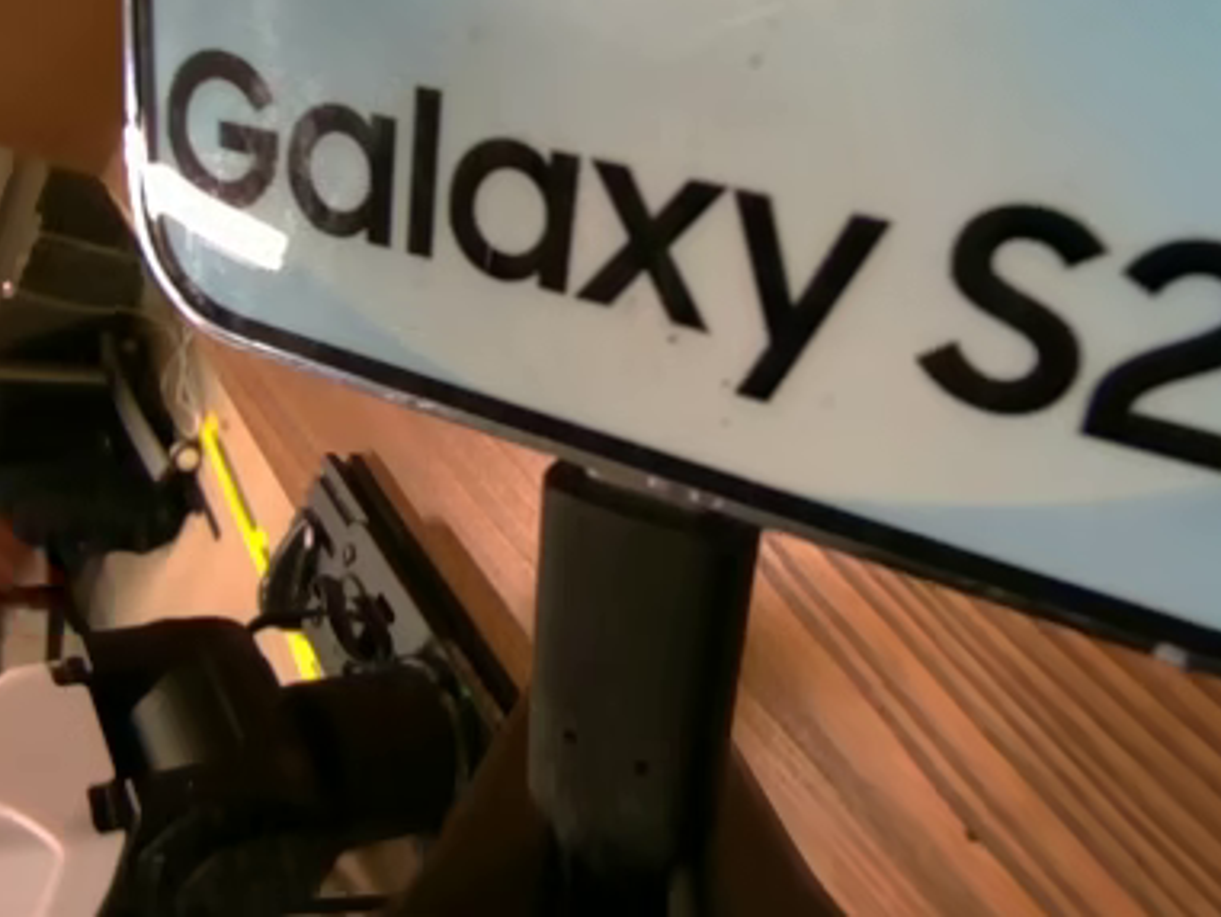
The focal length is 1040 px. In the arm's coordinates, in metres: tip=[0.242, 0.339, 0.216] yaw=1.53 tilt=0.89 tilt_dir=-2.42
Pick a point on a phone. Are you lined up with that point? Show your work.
Phone: pixel (953, 152)
Spot straight below the gripper: (1193, 590)
Gap right in the picture ~ 0.048 m, after correcting for the viewing angle (in raw pixels, the point is left of the landing spot)
Gap up in the picture ~ 0.034 m
Picture right, in the arm's axes = (cos(yaw), sin(yaw)) = (cos(1.53), sin(1.53)) = (0.041, 0.999)
Picture up, in the arm's axes = (-sin(yaw), cos(yaw)) = (-0.999, 0.041)
Move = gap right * picture right + gap up * picture up = 0.048 * (0.041, 0.999) + 0.034 * (-0.999, 0.041) = (-0.032, 0.049) m
Target = tip + move = (0.242, 0.339) + (-0.032, 0.049) = (0.210, 0.388) m
Distance to move = sqrt((-0.032)**2 + 0.049**2) = 0.059 m
Lined up (within 0.02 m)? 0.059 >= 0.02, so no
